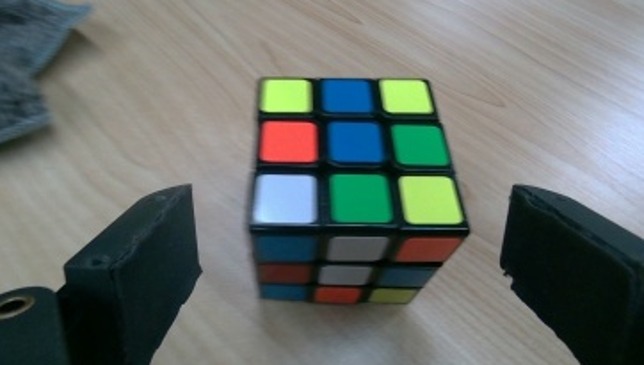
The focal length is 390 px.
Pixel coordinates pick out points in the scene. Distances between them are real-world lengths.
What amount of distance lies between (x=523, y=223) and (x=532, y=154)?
11.9cm

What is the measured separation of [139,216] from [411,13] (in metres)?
0.225

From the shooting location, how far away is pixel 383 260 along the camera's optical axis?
4.28 inches

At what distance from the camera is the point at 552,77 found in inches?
8.65

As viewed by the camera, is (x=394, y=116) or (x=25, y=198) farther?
(x=25, y=198)

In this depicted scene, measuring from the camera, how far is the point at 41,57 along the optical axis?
19.1cm

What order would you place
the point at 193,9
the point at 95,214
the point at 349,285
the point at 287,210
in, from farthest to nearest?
the point at 193,9
the point at 95,214
the point at 349,285
the point at 287,210

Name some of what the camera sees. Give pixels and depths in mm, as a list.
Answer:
- puzzle cube (351,177): 93 mm

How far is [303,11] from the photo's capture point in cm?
24.1

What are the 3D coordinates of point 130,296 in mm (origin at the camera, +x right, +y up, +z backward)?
(-33, -20, -66)

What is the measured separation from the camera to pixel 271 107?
114mm

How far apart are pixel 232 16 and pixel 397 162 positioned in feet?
0.578

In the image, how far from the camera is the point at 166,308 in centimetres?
7.8

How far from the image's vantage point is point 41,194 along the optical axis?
15.8 cm

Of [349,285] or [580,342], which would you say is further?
[349,285]

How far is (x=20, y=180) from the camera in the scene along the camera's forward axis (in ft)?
0.528

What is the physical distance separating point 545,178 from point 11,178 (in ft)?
0.772

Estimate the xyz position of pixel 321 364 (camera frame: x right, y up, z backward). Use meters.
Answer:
(0.000, -0.061, -0.129)
